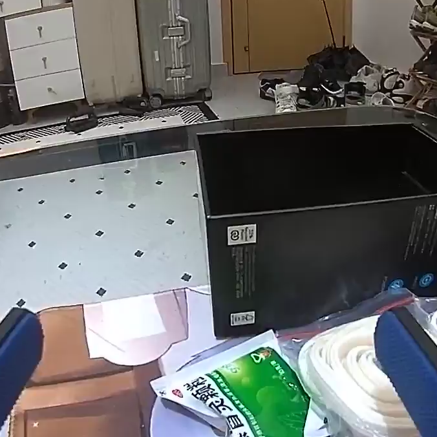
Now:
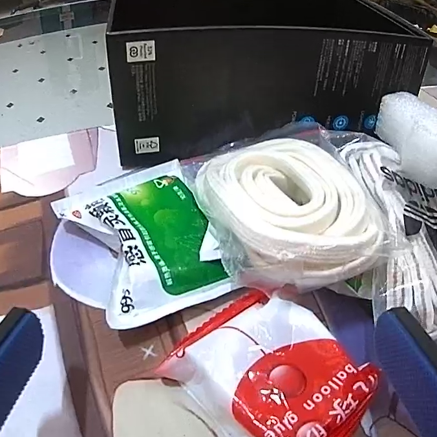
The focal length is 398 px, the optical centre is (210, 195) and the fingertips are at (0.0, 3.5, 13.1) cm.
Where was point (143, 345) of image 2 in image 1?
out of view
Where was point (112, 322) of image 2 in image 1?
out of view
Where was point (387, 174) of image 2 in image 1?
out of view
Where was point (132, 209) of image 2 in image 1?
[234, 390]
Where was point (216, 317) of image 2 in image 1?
out of view
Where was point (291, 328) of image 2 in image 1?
out of view
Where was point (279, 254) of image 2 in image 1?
out of view
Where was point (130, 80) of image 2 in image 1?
[229, 261]
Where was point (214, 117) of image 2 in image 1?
[309, 290]
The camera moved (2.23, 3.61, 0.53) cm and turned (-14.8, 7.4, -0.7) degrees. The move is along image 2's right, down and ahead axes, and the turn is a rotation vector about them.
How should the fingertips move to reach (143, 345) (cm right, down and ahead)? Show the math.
In image 1: out of view, so can't triangulate
Depth ≈ 14.1 cm
Right of the camera ≈ -2.5 cm
Down from the camera ≈ 5.7 cm
From the fingertips = (right, down, depth) - fingertips = (-2.5, 5.7, 14.1) - (0.0, 3.5, 13.1) = (-2.5, 2.2, 1.0) cm
Between the fingers? no
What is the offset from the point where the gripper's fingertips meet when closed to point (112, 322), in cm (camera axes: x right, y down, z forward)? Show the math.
In image 1: out of view, so can't triangulate
Depth ≈ 13.4 cm
Right of the camera ≈ -3.5 cm
Down from the camera ≈ 4.6 cm
From the fingertips = (right, down, depth) - fingertips = (-3.5, 4.6, 13.4) - (0.0, 3.5, 13.1) = (-3.5, 1.1, 0.3) cm
Between the fingers? maybe
